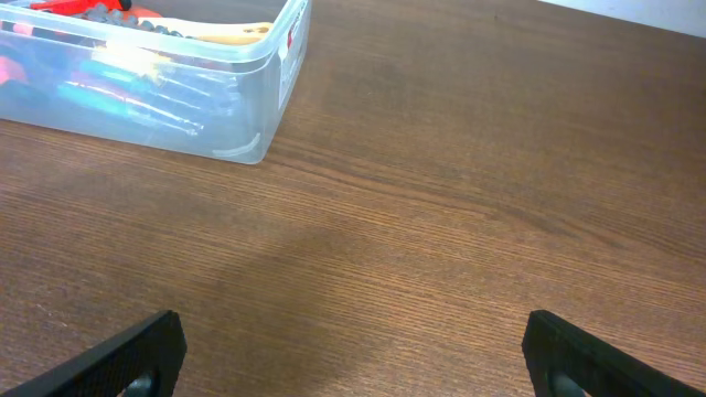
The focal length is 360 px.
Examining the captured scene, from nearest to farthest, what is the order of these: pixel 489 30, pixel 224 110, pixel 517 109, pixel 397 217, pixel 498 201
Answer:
pixel 224 110 < pixel 397 217 < pixel 498 201 < pixel 517 109 < pixel 489 30

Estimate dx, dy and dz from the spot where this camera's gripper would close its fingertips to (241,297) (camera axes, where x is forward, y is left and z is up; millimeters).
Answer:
(110, 62, -23)

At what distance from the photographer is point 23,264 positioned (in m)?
0.20

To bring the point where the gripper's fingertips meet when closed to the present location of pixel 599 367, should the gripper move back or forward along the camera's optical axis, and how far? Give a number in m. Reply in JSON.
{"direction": "back", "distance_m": 0.029}

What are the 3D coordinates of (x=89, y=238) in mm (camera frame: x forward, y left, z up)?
(213, 156, -25)

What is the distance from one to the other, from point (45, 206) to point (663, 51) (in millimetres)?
695

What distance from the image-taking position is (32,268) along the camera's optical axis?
198 mm

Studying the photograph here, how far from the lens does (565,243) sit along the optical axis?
0.857 feet

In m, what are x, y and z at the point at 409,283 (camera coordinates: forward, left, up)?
(0.225, -0.038, -0.055)

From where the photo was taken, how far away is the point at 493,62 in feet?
1.31

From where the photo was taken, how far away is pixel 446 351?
0.20 metres

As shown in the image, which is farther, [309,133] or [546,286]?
[309,133]

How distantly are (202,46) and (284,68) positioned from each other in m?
0.07

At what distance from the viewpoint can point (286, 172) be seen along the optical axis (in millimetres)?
264

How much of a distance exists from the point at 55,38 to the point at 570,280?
0.35 meters

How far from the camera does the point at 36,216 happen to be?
0.711 ft

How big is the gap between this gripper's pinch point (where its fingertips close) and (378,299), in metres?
0.13

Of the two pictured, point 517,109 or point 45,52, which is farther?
point 517,109

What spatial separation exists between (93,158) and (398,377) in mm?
247

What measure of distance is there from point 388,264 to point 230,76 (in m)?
0.15

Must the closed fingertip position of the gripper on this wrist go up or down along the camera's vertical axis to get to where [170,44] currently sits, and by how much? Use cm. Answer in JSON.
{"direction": "up", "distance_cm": 11.6}

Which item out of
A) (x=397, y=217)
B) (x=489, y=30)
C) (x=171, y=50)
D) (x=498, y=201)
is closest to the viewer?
(x=171, y=50)

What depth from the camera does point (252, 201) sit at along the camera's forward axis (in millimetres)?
245

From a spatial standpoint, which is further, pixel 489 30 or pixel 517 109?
pixel 489 30

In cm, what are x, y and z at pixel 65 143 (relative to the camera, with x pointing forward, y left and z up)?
(25.1, 20.2, 3.8)

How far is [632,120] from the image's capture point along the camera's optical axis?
1.213 feet

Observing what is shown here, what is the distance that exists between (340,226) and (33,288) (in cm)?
17.5
